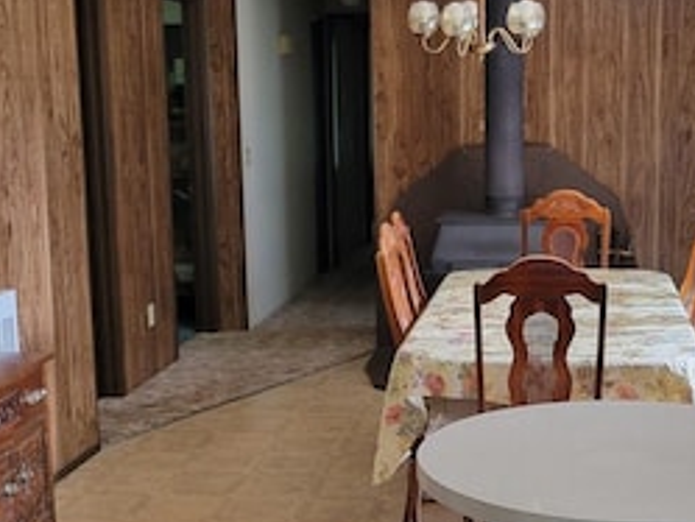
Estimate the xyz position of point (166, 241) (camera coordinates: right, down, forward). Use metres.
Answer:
(-0.93, -0.10, 6.42)

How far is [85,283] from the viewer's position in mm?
5067

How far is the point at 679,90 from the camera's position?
6302 millimetres

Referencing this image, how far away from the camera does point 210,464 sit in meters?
4.73

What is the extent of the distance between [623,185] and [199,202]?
2.39 metres

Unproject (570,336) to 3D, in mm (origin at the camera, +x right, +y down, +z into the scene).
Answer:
(607, 205, 3250)

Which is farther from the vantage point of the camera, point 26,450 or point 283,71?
point 283,71

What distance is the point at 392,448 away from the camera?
3.56 metres

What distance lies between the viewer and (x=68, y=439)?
4.74m

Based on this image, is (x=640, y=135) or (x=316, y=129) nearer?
(x=640, y=135)

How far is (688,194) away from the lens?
6.36 meters

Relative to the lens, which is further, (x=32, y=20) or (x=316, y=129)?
(x=316, y=129)

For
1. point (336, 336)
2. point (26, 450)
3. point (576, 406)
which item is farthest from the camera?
point (336, 336)

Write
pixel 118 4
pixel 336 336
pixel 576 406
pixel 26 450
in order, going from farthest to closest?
pixel 336 336, pixel 118 4, pixel 26 450, pixel 576 406

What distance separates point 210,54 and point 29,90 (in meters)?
2.62

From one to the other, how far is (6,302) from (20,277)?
0.58 feet

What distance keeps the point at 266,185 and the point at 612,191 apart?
2.23 m

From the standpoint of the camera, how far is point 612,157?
253 inches

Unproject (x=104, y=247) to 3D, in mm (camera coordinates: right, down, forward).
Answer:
(-1126, -62, 5817)

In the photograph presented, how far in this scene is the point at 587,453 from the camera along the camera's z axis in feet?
6.94

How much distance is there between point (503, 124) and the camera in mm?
6108

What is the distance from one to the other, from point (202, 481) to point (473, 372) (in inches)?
56.9

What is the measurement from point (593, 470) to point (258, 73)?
569cm
